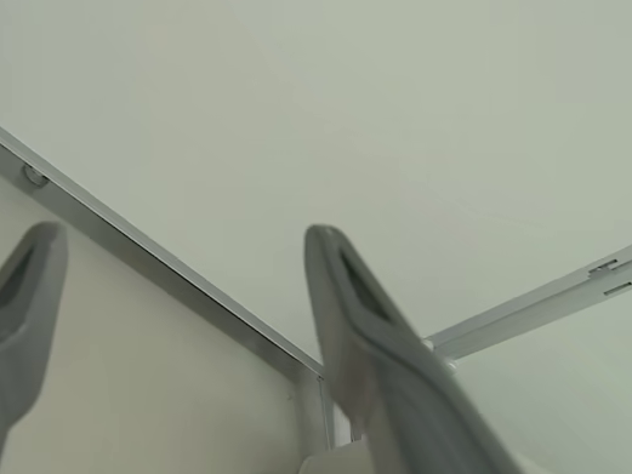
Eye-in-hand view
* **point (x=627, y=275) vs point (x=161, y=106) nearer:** point (x=161, y=106)
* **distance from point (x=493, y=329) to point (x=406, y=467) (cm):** 88.2
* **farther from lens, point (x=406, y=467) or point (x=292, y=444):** point (x=292, y=444)
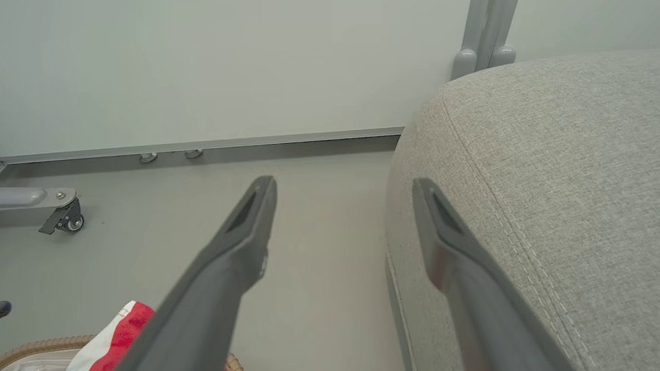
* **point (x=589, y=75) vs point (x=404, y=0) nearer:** point (x=589, y=75)
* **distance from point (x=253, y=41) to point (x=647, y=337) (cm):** 55.7
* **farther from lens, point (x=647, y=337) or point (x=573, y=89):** point (x=573, y=89)
